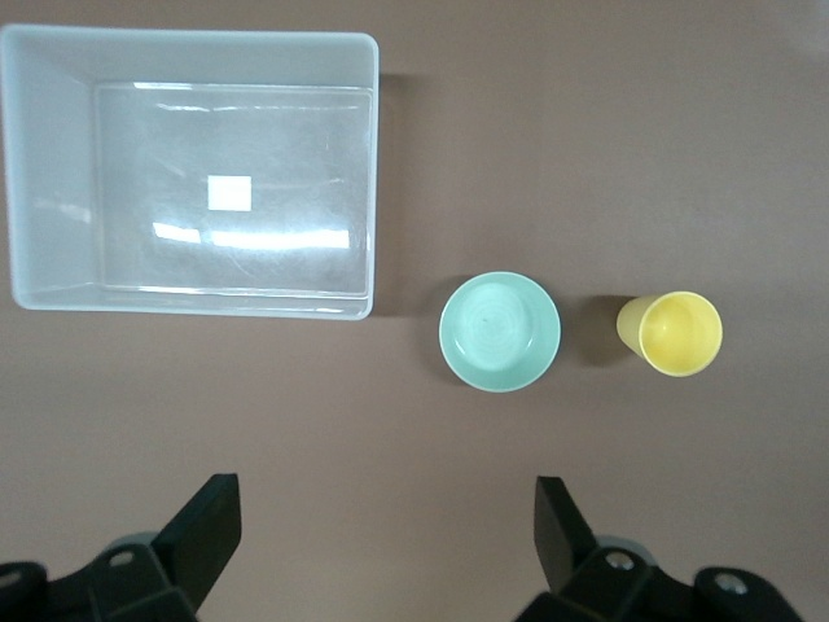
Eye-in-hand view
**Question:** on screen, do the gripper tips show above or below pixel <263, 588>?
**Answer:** Above.

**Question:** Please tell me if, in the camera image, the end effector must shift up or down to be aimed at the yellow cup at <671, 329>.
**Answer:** up

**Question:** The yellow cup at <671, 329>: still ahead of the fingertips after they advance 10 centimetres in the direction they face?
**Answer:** Yes.

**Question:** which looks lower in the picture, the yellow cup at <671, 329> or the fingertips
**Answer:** The fingertips.

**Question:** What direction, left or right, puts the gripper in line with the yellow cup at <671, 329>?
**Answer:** right

